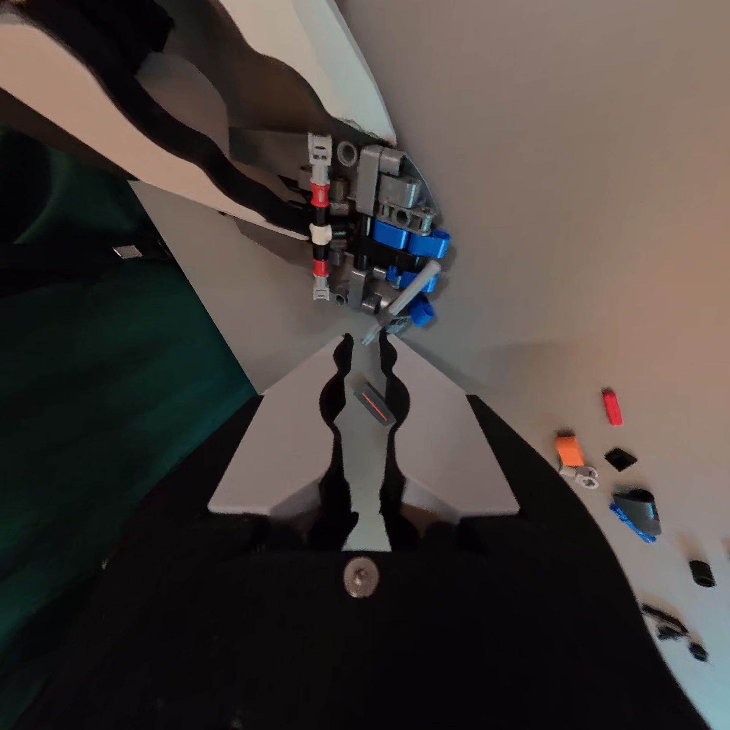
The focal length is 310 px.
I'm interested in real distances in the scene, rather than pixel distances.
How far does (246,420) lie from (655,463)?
0.17 metres

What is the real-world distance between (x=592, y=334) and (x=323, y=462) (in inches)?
4.68

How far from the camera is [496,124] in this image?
107mm

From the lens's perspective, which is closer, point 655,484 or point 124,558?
point 124,558

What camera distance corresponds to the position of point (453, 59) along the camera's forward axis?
4.11 inches

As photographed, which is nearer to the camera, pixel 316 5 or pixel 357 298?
pixel 316 5

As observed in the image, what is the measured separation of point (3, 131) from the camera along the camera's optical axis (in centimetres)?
19.5

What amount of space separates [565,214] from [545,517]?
104 millimetres

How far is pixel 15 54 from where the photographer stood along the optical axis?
8.1 centimetres

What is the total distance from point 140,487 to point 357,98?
0.28m

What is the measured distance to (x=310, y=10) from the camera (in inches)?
3.01

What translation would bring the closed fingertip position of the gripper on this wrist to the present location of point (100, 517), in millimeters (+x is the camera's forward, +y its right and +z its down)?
(61, -185, 121)

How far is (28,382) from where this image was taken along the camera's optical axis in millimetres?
192

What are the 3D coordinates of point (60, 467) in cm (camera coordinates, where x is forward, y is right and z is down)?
(20.2, -20.1, 6.8)

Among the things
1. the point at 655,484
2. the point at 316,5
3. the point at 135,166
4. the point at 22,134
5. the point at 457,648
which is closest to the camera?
the point at 457,648

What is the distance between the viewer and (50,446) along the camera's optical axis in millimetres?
199

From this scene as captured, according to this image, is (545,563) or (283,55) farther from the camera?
(283,55)

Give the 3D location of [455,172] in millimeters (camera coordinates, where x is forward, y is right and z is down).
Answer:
(120, 35, -76)

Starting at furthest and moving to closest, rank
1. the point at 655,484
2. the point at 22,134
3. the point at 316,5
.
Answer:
the point at 22,134, the point at 655,484, the point at 316,5

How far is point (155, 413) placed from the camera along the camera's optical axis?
0.24 m

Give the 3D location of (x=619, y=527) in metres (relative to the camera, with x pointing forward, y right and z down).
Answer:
(0.158, 0.132, 0.084)

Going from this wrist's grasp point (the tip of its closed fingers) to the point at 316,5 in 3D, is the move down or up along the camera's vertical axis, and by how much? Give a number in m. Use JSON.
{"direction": "up", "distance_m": 0.075}

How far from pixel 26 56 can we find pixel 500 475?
0.16 meters

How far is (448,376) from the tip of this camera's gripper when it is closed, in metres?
0.05

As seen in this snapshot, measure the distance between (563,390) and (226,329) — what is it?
0.777 feet

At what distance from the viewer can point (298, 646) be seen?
0.04m

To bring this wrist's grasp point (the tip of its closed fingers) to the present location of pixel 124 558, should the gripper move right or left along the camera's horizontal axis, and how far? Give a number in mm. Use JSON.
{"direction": "left", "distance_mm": 44}
